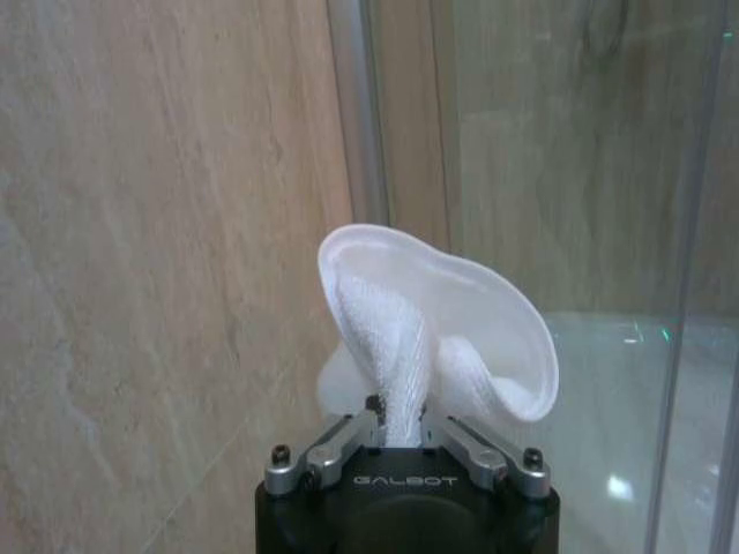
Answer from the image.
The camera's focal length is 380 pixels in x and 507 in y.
The spot at 311,339 is how far from the camera? Answer in a sentence.
From where the picture was taken, the spot at 311,339 is about 0.421 m away.
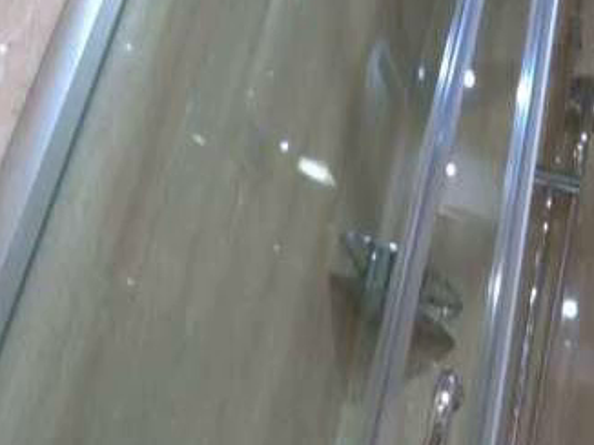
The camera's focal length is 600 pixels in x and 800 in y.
The spot at 44,225 is how far from the camera? Answer in a sentence.
From where the picture was taken, the spot at 44,225 is about 0.603 m away.
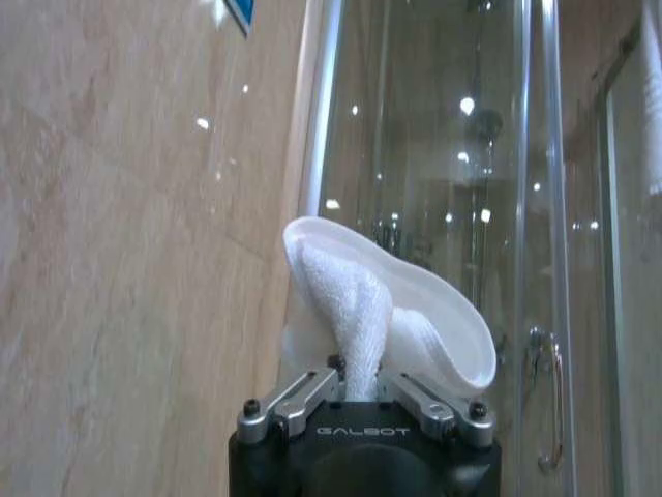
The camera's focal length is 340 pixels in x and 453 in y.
The spot at 318,145 is how far from the camera? Answer in a sentence.
From where the picture was taken, the spot at 318,145 is about 0.659 m away.
